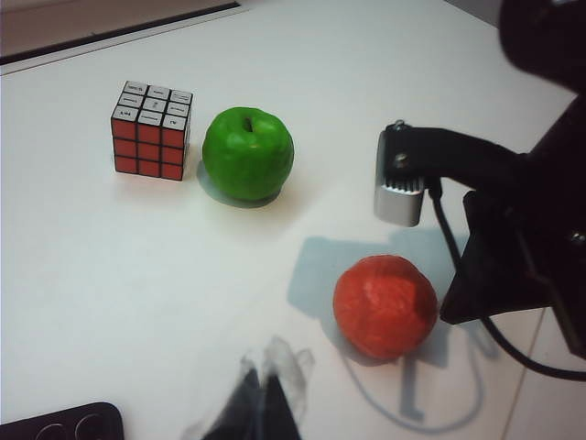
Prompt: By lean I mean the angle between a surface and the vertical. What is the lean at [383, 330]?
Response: 24 deg

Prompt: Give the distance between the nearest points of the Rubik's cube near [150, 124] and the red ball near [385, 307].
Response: 6.7 in

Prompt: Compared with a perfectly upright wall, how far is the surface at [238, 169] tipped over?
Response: 13 deg

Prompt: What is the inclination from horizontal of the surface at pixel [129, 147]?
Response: 89 deg

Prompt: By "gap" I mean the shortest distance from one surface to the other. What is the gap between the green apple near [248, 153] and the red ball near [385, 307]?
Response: 4.2 in

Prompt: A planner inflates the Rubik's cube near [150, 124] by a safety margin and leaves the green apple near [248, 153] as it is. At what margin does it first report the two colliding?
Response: 0.5 in

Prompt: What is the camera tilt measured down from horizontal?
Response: 46 deg

